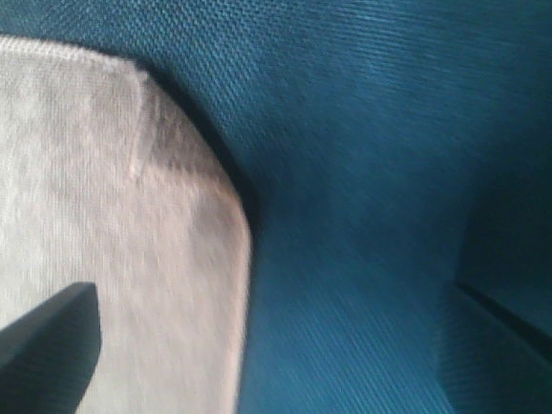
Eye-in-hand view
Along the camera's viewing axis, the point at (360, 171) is 5.4 inches out.
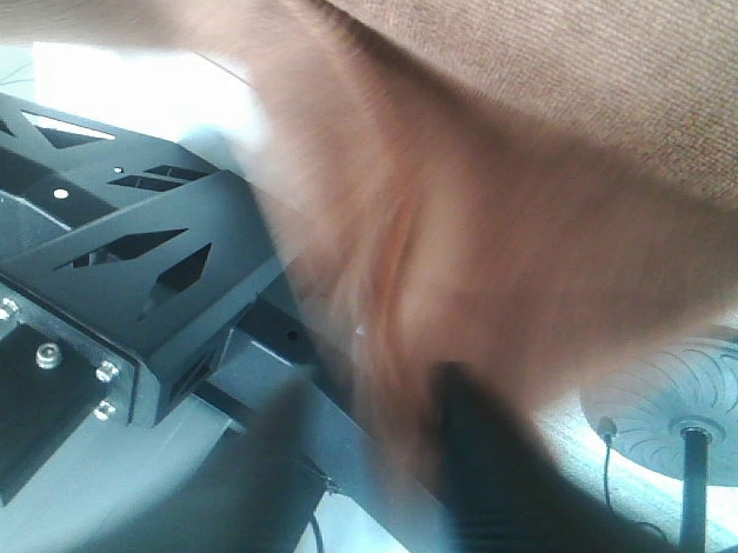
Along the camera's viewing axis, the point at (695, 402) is 39.1 inches out.
